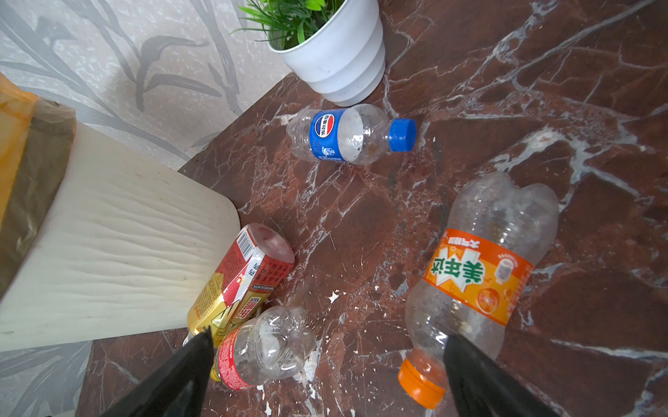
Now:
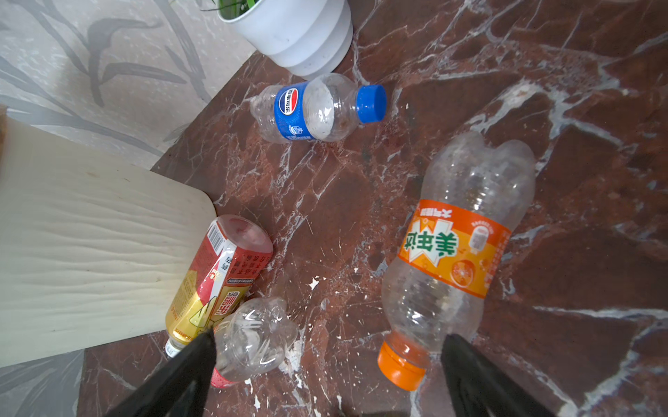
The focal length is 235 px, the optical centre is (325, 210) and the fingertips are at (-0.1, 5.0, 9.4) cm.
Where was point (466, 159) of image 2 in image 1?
[494, 197]
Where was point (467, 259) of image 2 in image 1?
[493, 287]
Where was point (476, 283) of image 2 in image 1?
[499, 311]
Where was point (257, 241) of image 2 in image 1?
[281, 251]
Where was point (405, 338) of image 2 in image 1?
[427, 357]
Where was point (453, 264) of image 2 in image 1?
[479, 291]
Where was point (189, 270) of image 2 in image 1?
[215, 272]
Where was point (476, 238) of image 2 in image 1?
[501, 270]
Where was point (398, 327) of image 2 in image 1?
[419, 347]
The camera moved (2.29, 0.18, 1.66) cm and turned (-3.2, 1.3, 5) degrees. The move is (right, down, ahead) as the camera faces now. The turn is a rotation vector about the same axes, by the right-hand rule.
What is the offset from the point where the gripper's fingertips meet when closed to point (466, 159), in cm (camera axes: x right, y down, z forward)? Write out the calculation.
Same point in image 1: (494, 197)
Lens distortion: small
Corrected for the turn = (494, 197) rotated by (3.2, -1.3, -5) degrees = (485, 170)
Disparity in x = 485 - 466 = 19 px
Pixels from centre = 485 - 325 = 160 px
Depth = (focal length * move right - pixels from centre * move ahead) / disparity = (235 * 2.29 - 160 * 1.66) / 19 = (538.15 - 265.6) / 19 = 272.55 / 19 = 14.3 cm
Right of the camera: about 8.6 cm
Down from the camera: about -2.9 cm
Offset = (right, down, depth) - fingertips = (8.6, -2.9, 14.3) - (-0.1, 5.0, 9.4) = (8.7, -7.9, 4.9) cm
If I closed now, would that point be between the fingertips? no
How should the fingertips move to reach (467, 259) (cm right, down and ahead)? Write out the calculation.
Same point in image 1: (493, 287)
Lens distortion: small
Corrected for the turn = (493, 287) rotated by (3.2, -1.3, -5) degrees = (488, 257)
Disparity in x = 488 - 467 = 21 px
Pixels from centre = 488 - 325 = 163 px
Depth = (focal length * move right - pixels from centre * move ahead) / disparity = (235 * 2.29 - 163 * 1.66) / 21 = (538.15 - 270.58) / 21 = 267.57 / 21 = 12.7 cm
Right of the camera: about 7.7 cm
Down from the camera: about 2.5 cm
Offset = (right, down, depth) - fingertips = (7.7, 2.5, 12.7) - (-0.1, 5.0, 9.4) = (7.8, -2.5, 3.3) cm
If I closed now, would that point be between the fingertips? no
